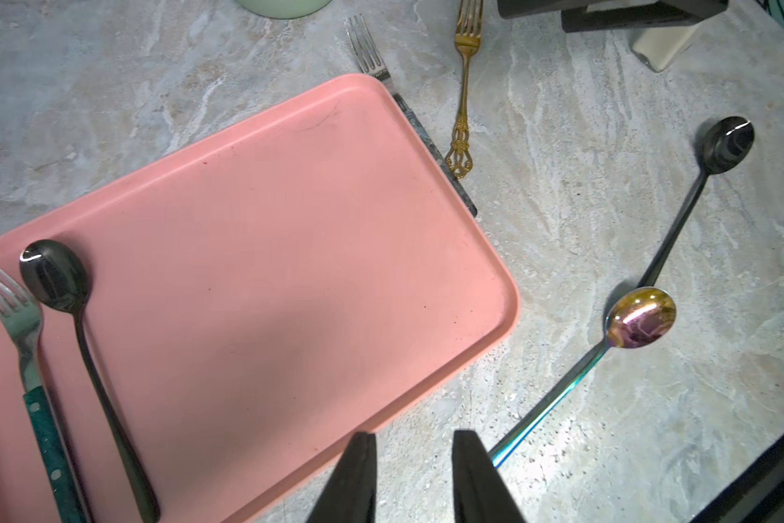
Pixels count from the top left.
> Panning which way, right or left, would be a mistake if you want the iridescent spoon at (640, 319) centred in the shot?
left
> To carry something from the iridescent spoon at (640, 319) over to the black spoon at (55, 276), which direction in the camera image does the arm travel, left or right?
left
